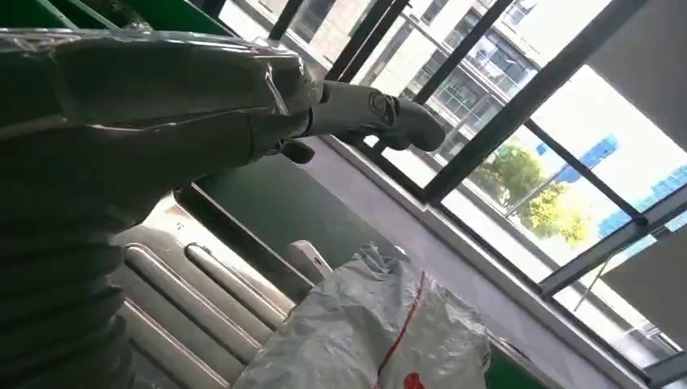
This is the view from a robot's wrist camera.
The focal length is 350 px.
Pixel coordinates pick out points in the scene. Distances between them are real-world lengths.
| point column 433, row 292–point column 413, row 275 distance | 1 inch |
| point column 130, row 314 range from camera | 10 inches |
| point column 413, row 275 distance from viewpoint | 14 inches |
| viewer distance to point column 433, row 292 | 14 inches |
